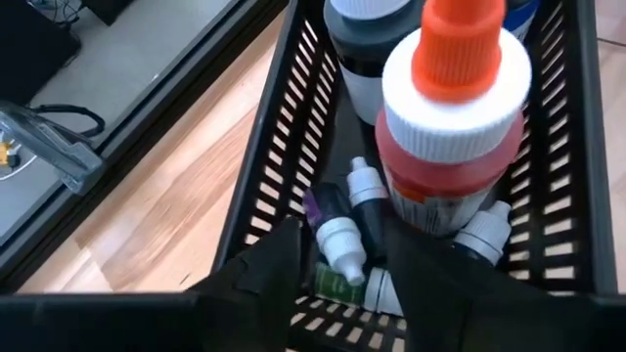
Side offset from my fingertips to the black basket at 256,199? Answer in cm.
3.3 cm left

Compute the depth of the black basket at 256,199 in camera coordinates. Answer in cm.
12.1 cm

